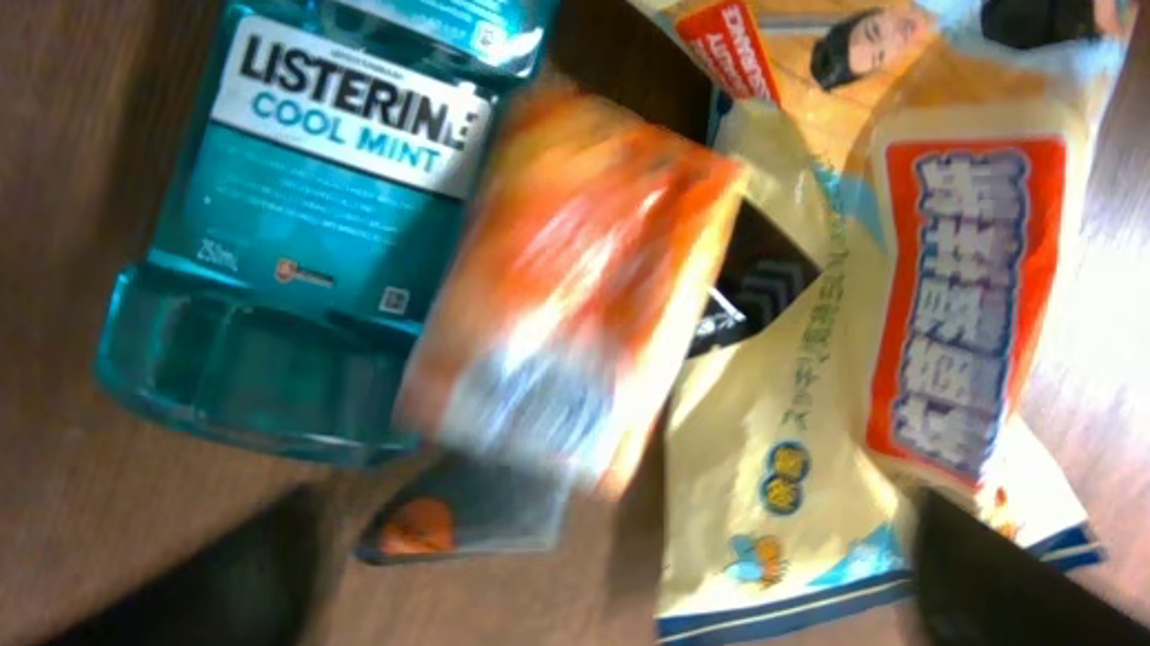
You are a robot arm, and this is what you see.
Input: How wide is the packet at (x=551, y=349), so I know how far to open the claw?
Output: 5.6 cm
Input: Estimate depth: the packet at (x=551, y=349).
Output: 16.0 cm
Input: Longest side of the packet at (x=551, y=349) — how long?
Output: 8.3 cm
